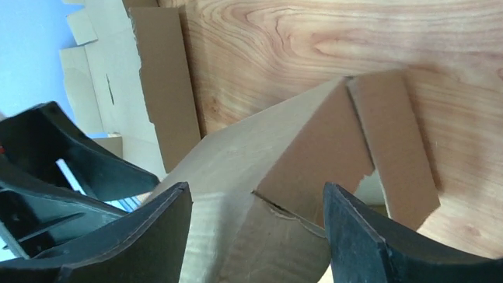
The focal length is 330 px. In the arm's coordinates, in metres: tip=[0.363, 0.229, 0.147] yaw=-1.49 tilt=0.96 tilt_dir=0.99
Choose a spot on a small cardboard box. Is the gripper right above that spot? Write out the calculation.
Small cardboard box: pixel (260, 165)
Where the gripper would land: (242, 189)
Offset right in the picture ≈ 0.002 m
Offset up in the picture ≈ 0.009 m
Picture right, in the arm's axes = (cos(yaw), sin(yaw)) = (cos(-1.49), sin(-1.49)) = (0.081, -0.997)
Picture up, in the arm's axes = (-sin(yaw), cos(yaw)) = (0.997, 0.081)
Move = offset right × picture right + offset up × picture up = 0.002 × (0.081, -0.997) + 0.009 × (0.997, 0.081) = (0.009, -0.001) m
Target = tip + move = (0.363, 0.229) + (0.009, -0.001) = (0.372, 0.228) m
Distance to move = √(0.009² + (-0.001)²) = 0.009 m
Lined up (within 0.02 m)? 0.009 < 0.02, so yes
